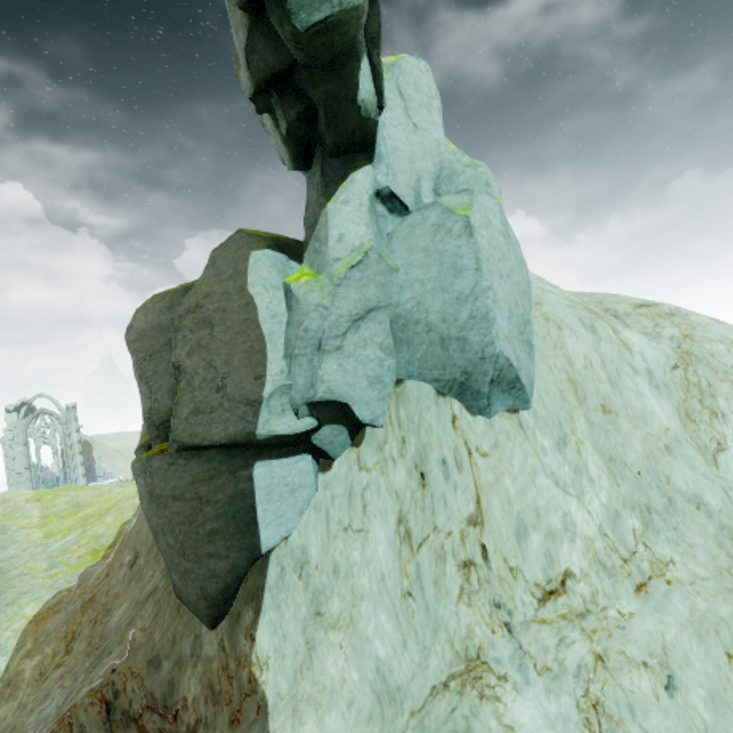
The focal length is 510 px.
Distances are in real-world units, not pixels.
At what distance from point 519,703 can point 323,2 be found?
1604 centimetres

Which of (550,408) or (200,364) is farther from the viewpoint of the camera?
(200,364)

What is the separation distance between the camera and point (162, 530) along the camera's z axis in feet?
50.6

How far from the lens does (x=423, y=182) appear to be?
49.7 feet

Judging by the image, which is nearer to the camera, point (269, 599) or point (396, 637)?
point (396, 637)

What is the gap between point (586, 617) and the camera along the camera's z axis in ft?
39.4

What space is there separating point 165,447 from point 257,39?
11562mm

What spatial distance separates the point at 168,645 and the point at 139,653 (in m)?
0.90

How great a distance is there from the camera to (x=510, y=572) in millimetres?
12893

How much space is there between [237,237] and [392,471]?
28.4 ft

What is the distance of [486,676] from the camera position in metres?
11.6

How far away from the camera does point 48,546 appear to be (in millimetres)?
29663

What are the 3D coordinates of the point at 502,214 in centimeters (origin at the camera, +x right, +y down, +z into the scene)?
(414, -461, 1501)

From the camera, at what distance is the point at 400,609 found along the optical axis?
536 inches

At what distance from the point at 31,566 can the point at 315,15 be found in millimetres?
28733

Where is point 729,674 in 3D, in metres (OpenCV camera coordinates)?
(7.78, 6.58, 10.62)

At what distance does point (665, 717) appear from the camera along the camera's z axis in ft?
34.3

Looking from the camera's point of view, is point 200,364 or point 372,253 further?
point 200,364

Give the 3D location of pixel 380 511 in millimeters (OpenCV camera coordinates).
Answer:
(459, 4051, 14547)

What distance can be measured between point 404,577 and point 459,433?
4054 millimetres

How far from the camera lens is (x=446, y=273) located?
13.9m
